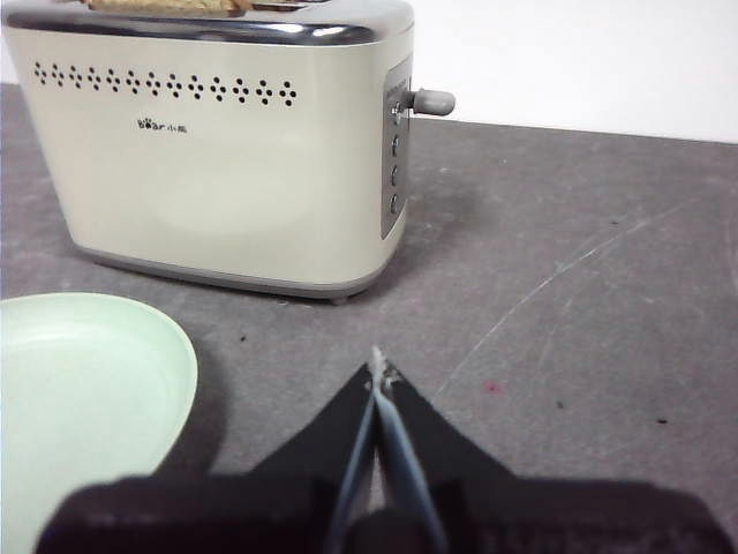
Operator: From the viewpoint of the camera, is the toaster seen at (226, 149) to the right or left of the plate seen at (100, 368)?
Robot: right
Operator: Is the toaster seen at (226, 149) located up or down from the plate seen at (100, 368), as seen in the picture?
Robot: up
